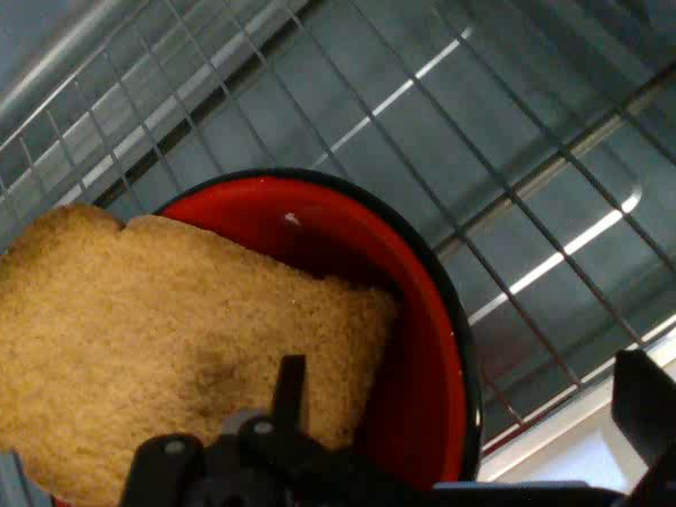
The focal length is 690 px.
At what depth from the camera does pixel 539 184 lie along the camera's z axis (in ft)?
0.951

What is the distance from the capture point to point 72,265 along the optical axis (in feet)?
0.753

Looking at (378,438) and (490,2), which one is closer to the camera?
(378,438)

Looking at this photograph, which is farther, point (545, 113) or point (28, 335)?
point (545, 113)

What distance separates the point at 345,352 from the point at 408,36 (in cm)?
17.8

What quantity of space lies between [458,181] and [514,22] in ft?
0.256

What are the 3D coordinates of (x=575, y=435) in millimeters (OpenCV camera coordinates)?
(86, 67, 253)

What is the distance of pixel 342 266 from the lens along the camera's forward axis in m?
0.242

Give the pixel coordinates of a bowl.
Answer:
(427, 357)

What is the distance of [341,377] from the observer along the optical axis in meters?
0.225

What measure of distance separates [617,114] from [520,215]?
0.181ft

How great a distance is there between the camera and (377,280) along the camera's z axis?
0.770 feet

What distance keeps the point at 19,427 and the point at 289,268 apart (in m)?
0.099

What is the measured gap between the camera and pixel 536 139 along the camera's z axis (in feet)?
0.967

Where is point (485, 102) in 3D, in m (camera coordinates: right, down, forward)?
(0.066, -0.067, 0.309)

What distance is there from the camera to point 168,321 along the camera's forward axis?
0.745 ft

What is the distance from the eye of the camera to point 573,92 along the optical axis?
293 mm

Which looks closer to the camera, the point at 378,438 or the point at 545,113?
the point at 378,438
